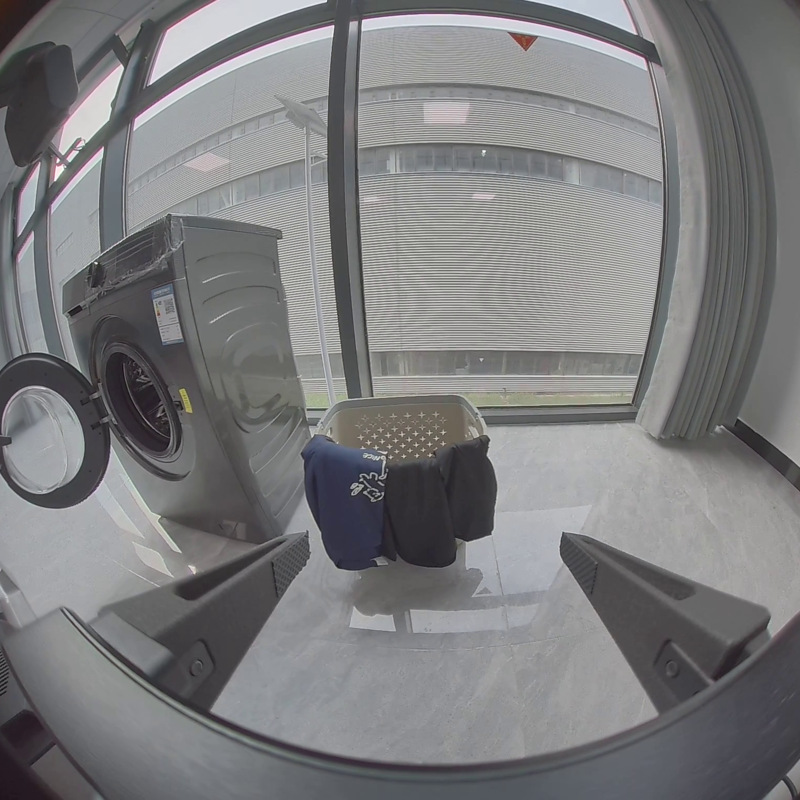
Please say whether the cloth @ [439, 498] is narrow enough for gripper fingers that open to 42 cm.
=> Yes
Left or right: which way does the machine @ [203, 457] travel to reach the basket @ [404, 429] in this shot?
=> Right
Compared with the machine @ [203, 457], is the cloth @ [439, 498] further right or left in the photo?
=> Right
